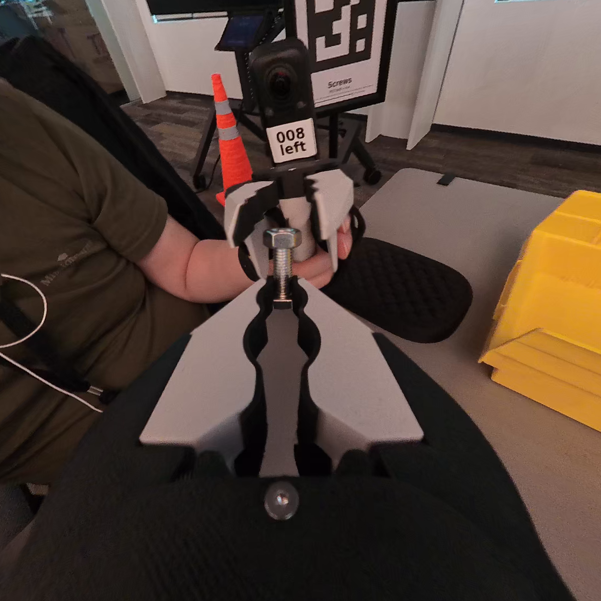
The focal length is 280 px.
Q1. How far does the camera sit from the spot at column 34, row 318, in mm? Tell me briefly.
A1. Roughly 271 mm.

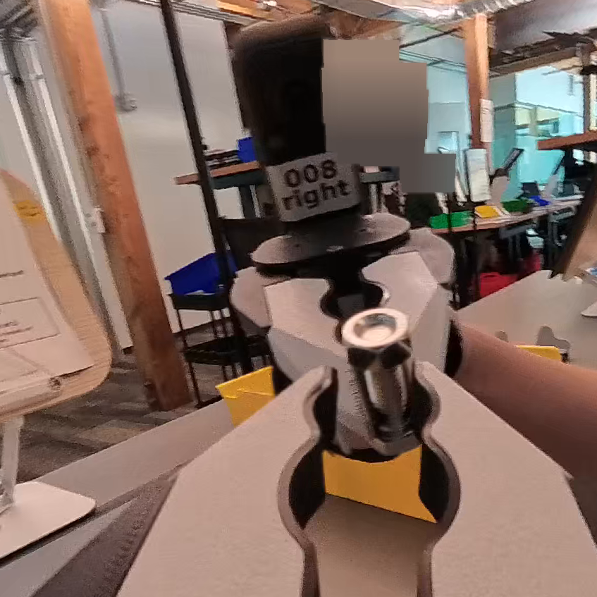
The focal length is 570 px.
Q2. How far does the camera sit from the spot at column 580, row 581, in mm? Tell me briefly.
A2. Roughly 65 mm.

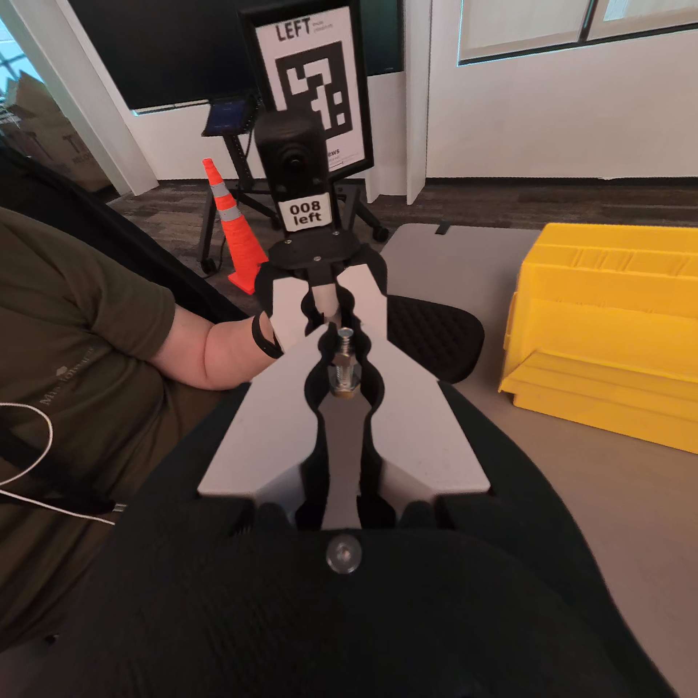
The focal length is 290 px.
Q3. How far does the camera sit from the spot at column 197, row 485, in mm? Tell me briefly.
A3. Roughly 65 mm.

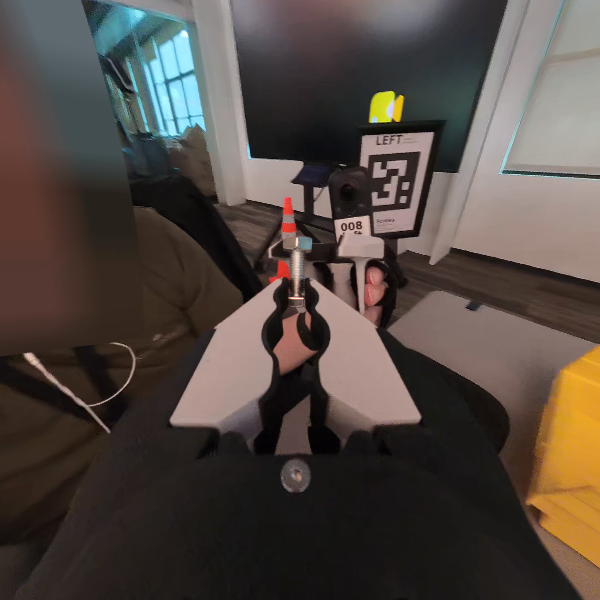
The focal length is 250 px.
Q4. How far does the camera sit from the spot at column 320, row 452, in mm? Tell me briefly.
A4. Roughly 311 mm.

